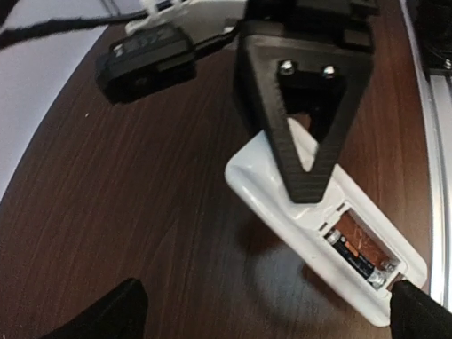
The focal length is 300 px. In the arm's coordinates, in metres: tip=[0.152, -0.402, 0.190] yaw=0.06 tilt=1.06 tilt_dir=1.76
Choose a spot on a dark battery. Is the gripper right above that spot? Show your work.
Dark battery: pixel (337, 239)
Going straight down, the gripper lands at: (312, 318)
Error right in the image ≈ 0.025 m
Error up in the image ≈ 0.035 m
Image right, in the arm's axes = (cos(yaw), sin(yaw)) = (cos(0.06), sin(0.06)) = (0.998, 0.060)
Image up, in the arm's axes = (-sin(yaw), cos(yaw)) = (-0.060, 0.998)
Move = error right × image right + error up × image up = 0.025 × (0.998, 0.060) + 0.035 × (-0.060, 0.998) = (0.023, 0.036) m
Target = tip + move = (0.152, -0.402) + (0.023, 0.036) = (0.175, -0.366) m
Length of the move = √(0.023² + 0.036²) = 0.043 m
Lined up (within 0.02 m)? 0.043 ≥ 0.02, so no
